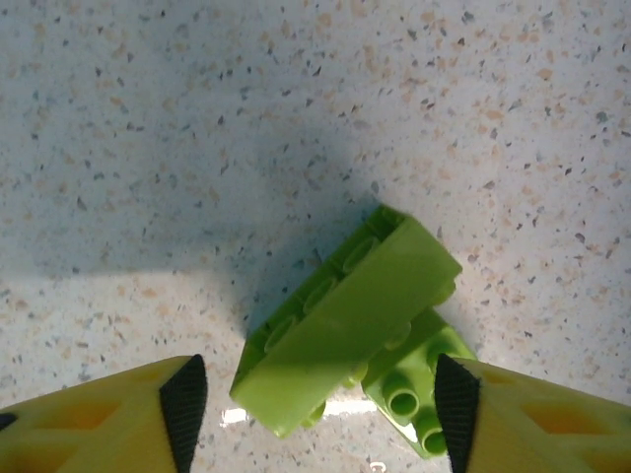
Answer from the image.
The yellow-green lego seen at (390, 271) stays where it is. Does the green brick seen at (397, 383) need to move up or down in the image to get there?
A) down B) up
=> B
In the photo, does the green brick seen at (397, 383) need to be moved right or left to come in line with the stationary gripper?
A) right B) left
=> B
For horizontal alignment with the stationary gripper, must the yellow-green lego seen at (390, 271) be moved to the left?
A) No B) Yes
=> B
